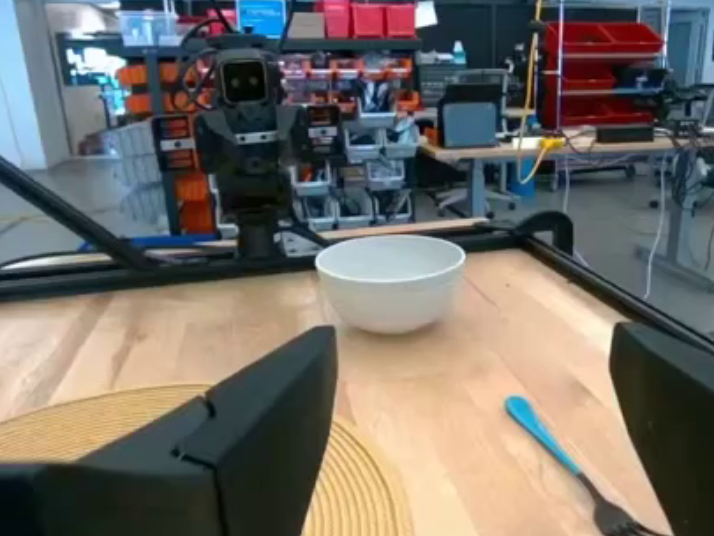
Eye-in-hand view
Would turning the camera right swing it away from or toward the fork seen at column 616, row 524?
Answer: toward
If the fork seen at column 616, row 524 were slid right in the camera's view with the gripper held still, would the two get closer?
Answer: no
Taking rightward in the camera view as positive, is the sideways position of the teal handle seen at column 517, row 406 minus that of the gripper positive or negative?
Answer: positive
